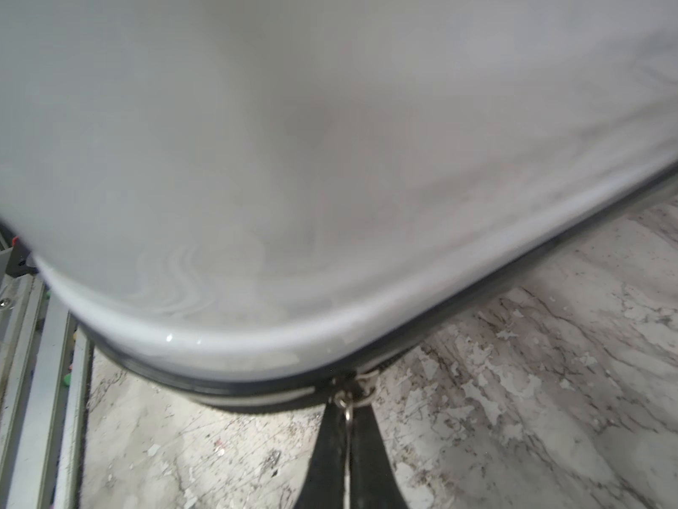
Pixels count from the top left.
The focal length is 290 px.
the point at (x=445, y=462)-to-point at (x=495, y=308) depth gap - 5cm
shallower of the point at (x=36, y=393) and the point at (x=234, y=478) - the point at (x=234, y=478)
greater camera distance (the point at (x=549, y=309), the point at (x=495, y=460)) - the point at (x=549, y=309)
